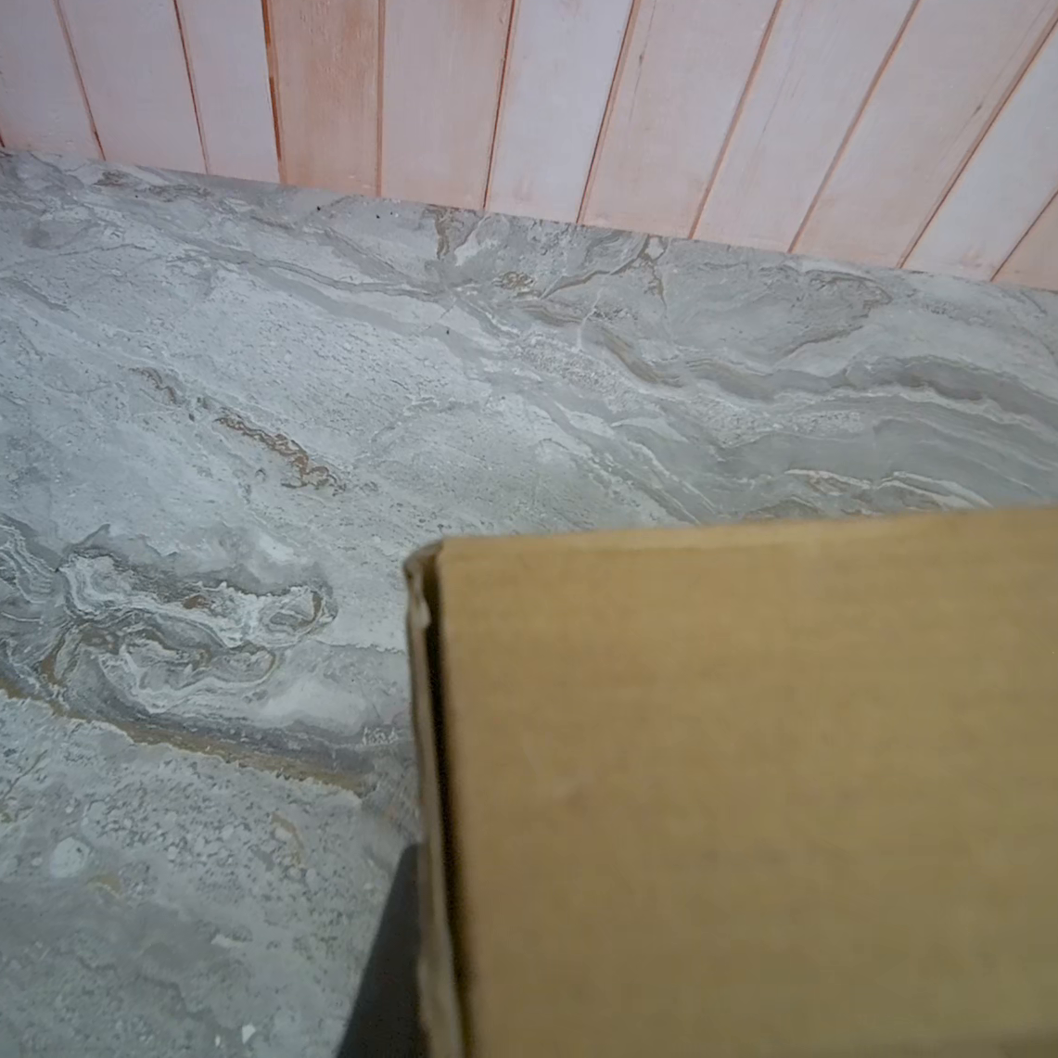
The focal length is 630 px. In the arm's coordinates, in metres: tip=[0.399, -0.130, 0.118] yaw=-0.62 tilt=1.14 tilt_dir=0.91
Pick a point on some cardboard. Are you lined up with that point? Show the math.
Cardboard: pixel (874, 785)
Where the gripper would land, going straight down: (440, 880)
Offset right in the image ≈ 0.036 m
Offset up in the image ≈ -0.001 m
Image right, in the arm's axes = (cos(yaw), sin(yaw)) = (cos(-0.62), sin(-0.62)) = (0.814, -0.581)
Image up, in the arm's axes = (-sin(yaw), cos(yaw)) = (0.581, 0.814)
Move = offset right × image right + offset up × image up = 0.036 × (0.814, -0.581) + (-0.001) × (0.581, 0.814) = (0.029, -0.022) m
Target = tip + move = (0.399, -0.130) + (0.029, -0.022) = (0.428, -0.152) m
Distance to move = √(0.029² + (-0.022)²) = 0.036 m
Lined up (within 0.02 m)? 0.036 ≥ 0.02, so no
